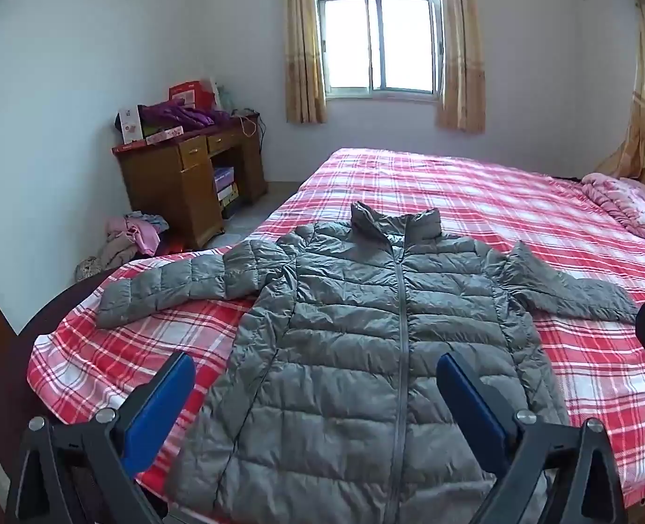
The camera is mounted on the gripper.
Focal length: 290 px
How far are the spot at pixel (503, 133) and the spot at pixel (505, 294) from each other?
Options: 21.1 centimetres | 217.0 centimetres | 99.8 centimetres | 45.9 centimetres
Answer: 217.0 centimetres
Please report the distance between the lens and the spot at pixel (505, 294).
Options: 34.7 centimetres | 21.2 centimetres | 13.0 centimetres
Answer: 34.7 centimetres
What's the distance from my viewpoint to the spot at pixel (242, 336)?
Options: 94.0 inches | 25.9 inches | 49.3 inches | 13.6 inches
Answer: 13.6 inches
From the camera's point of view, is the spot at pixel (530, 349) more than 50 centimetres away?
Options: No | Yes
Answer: No
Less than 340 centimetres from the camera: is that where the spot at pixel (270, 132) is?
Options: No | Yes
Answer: Yes
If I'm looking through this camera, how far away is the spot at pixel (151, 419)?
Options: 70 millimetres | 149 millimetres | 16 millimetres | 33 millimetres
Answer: 70 millimetres
